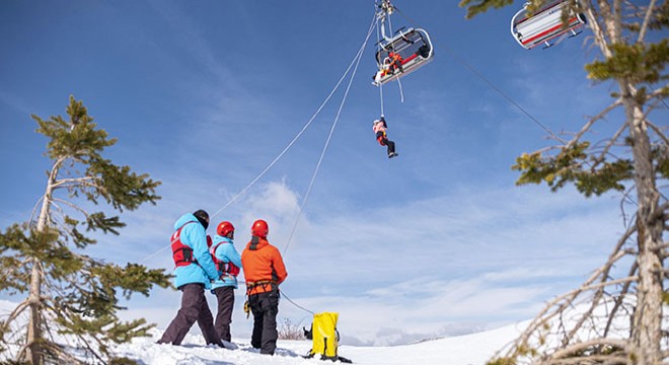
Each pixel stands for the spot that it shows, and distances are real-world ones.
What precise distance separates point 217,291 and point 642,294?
7.50 m

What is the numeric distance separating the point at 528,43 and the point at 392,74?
391 cm

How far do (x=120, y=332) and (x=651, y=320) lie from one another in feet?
14.6

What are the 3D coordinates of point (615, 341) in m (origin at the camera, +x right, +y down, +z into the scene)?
(2.38, 1.34, 4.01)

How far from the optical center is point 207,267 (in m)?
7.80

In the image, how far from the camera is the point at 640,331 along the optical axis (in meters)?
3.86

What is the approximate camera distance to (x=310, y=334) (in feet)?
32.9

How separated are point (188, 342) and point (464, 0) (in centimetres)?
743

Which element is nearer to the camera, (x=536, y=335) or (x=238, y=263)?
(x=536, y=335)

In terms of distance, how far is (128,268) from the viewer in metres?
4.63

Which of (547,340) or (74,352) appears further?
(74,352)

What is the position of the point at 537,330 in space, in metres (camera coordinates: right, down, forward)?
(1.81, 1.31, 4.21)

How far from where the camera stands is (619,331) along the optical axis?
13.8 ft

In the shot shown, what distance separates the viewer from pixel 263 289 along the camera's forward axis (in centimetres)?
877

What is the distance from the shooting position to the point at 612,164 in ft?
15.1

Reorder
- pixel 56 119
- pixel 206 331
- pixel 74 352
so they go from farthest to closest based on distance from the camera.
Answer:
pixel 206 331
pixel 74 352
pixel 56 119

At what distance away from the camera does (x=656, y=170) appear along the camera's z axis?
4.24 metres

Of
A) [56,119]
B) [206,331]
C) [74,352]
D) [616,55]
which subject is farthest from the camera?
[206,331]

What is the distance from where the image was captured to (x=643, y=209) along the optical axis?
13.6 feet

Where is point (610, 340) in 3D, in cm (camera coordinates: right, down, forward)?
(236, 135, 405)

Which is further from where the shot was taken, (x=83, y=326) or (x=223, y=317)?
(x=223, y=317)

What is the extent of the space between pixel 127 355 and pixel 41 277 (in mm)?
1645

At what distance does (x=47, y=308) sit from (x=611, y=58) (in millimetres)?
5411
